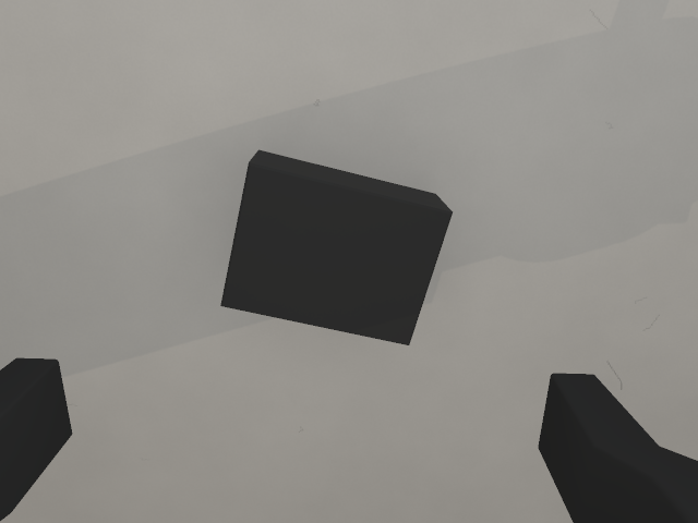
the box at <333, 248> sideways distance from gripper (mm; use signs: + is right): 3
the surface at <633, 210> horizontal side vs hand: right
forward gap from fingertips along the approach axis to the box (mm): 78
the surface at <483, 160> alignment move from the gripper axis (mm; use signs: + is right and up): (60, 33)
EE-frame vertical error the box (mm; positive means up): 9
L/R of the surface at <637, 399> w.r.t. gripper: right
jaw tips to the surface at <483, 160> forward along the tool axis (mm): 113
